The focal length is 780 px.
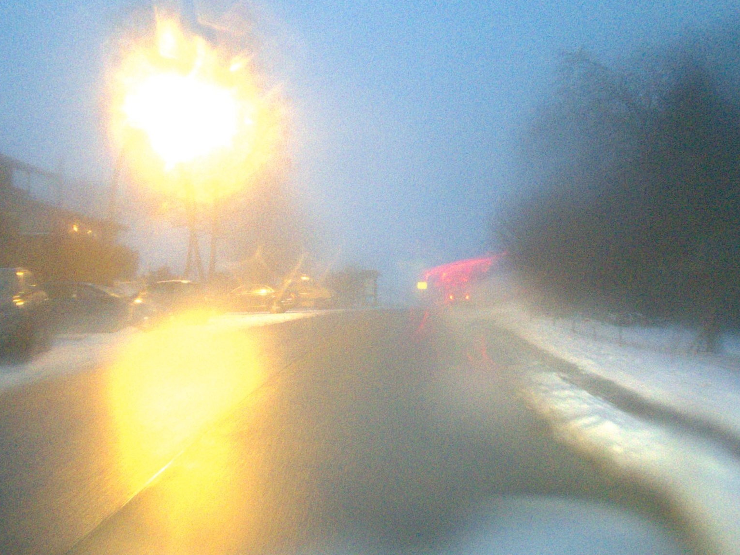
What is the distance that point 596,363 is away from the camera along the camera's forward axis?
12833 millimetres

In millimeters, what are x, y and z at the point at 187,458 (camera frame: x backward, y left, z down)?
(-6685, 1569, 1486)

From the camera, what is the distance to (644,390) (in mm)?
10124

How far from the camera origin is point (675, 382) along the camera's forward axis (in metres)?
10.0

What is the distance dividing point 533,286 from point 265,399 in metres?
23.5

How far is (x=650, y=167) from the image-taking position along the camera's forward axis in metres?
22.3

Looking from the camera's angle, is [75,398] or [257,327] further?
[257,327]

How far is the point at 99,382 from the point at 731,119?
62.7 ft

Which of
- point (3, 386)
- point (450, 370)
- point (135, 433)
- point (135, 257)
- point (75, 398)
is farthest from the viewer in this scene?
point (135, 257)

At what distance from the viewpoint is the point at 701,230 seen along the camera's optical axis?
65.3 ft

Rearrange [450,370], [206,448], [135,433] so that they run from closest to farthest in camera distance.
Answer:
[206,448] < [135,433] < [450,370]

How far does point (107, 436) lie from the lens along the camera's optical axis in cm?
750

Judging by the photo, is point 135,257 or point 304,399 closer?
point 304,399

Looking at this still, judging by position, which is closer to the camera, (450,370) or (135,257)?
(450,370)

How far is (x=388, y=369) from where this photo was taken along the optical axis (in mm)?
13285

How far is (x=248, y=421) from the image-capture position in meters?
8.38

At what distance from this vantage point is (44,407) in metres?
9.13

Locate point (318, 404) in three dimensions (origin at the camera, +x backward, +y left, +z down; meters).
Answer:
(-9.48, 0.63, 1.47)

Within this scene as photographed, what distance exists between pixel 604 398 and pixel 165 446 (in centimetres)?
520

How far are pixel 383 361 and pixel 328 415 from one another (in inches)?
237

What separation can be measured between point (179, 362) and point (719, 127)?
48.8ft

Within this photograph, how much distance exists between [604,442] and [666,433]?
525 millimetres

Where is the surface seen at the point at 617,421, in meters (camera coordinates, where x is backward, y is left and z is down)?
(-7.14, -2.26, 1.26)
